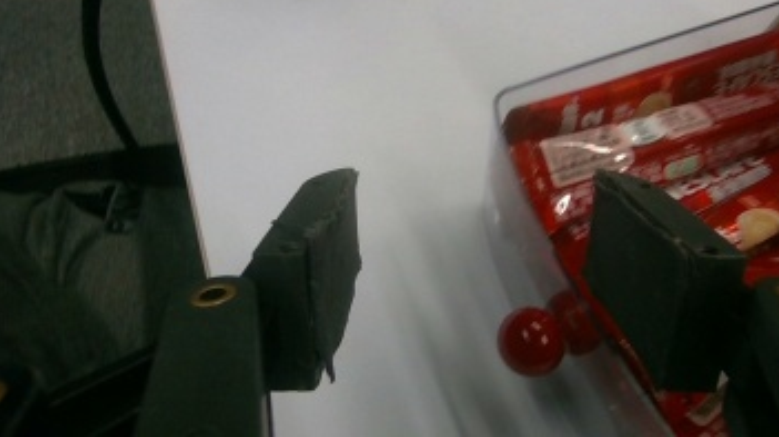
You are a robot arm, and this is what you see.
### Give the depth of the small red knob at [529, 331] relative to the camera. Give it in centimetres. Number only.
12.1

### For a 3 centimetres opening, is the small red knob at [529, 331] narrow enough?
yes

